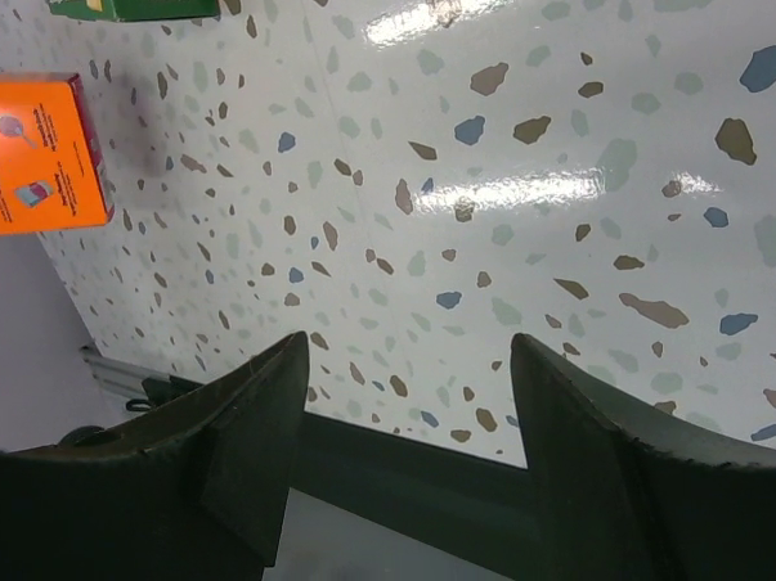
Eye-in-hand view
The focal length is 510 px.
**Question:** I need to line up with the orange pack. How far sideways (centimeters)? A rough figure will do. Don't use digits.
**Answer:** Twenty-five centimetres to the left.

